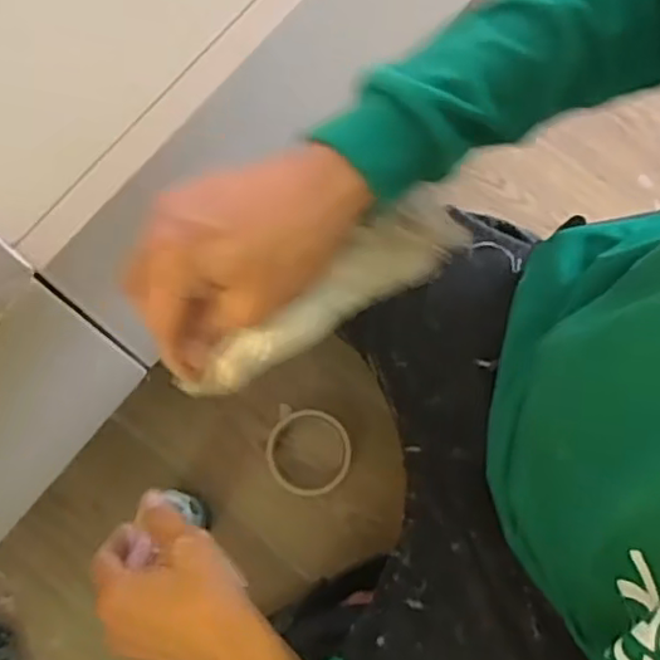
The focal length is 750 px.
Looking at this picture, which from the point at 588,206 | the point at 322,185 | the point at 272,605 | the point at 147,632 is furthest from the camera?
the point at 588,206

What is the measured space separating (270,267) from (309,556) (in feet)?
1.885

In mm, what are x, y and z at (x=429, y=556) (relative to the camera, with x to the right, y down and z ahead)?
(70, 159, 534)

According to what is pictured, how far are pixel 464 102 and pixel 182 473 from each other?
24.38 inches

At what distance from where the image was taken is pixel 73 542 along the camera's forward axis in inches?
32.58

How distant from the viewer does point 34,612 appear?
0.809 metres

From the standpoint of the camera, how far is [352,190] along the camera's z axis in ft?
1.091

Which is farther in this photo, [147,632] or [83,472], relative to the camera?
[83,472]

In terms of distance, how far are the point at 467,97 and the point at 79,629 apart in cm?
72.5

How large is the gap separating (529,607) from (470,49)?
1.144 feet

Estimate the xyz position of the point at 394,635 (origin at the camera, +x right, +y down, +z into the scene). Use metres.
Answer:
(0.042, 0.199, 0.497)

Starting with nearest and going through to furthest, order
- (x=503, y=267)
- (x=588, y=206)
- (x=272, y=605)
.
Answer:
(x=503, y=267) → (x=272, y=605) → (x=588, y=206)

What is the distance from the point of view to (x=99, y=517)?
32.99 inches

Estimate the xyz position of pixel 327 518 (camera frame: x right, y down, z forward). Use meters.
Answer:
(-0.003, 0.210, 0.847)

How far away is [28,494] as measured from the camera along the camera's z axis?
69.0cm

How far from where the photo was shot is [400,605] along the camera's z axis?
0.514 meters

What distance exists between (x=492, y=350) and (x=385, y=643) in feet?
0.781

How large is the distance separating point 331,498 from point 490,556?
0.353 m

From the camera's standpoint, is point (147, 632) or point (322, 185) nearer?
point (322, 185)

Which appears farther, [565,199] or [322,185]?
[565,199]

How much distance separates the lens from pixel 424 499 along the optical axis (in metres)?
0.571

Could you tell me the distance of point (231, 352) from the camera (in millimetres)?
386

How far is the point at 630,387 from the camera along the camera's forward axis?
14.01 inches
